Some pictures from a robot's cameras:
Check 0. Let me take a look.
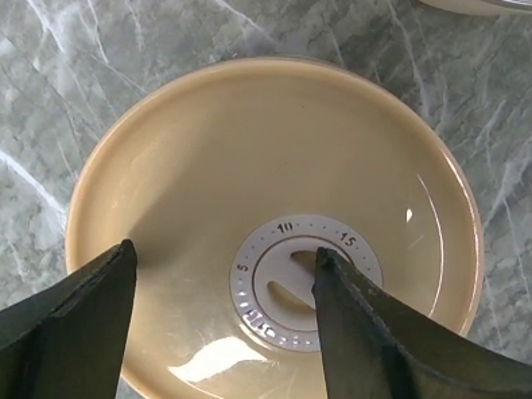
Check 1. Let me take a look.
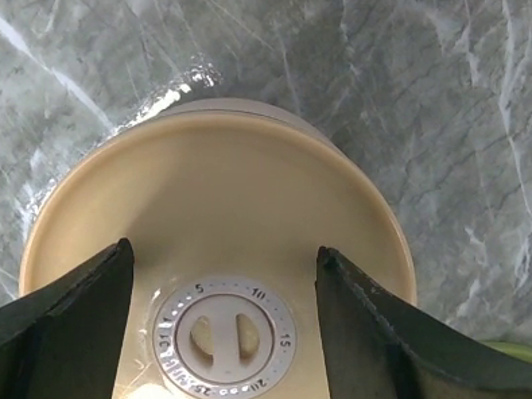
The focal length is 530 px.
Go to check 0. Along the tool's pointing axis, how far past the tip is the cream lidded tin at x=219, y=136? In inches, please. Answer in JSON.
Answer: {"value_in": 0.8}
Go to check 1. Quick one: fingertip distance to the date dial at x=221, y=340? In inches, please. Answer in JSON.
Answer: {"value_in": 1.1}
